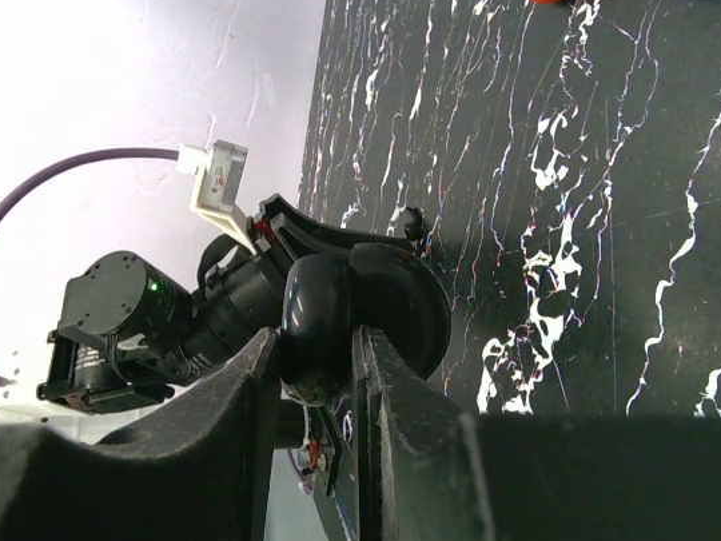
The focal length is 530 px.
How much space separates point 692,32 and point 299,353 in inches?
8.02

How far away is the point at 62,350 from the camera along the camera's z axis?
391 millimetres

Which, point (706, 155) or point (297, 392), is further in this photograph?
point (706, 155)

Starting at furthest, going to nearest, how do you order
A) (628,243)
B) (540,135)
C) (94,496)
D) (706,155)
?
(540,135), (628,243), (706,155), (94,496)

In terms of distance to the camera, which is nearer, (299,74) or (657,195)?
(657,195)

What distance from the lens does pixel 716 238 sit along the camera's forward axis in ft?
0.646

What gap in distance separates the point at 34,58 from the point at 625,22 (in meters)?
0.733

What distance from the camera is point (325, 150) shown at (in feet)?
2.293

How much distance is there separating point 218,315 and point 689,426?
35.5 cm

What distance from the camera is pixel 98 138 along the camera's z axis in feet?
2.436

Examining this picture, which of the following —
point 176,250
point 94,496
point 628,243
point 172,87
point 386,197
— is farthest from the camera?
point 176,250

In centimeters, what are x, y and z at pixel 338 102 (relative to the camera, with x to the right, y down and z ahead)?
(-2.8, -21.1, 66.2)

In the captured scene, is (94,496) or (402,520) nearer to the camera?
(94,496)

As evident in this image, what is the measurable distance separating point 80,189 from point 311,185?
340 mm

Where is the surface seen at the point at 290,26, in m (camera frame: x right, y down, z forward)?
(-0.104, -0.360, 0.772)

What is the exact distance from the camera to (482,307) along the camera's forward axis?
335 millimetres

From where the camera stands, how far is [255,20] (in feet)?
2.477

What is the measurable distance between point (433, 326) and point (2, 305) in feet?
2.750

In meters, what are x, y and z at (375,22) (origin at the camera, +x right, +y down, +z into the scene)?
(0.016, -0.263, 0.557)

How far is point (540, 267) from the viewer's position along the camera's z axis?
287 millimetres

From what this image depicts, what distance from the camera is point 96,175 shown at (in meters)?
0.757

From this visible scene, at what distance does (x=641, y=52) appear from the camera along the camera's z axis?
235 millimetres

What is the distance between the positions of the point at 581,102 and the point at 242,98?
61.8 cm
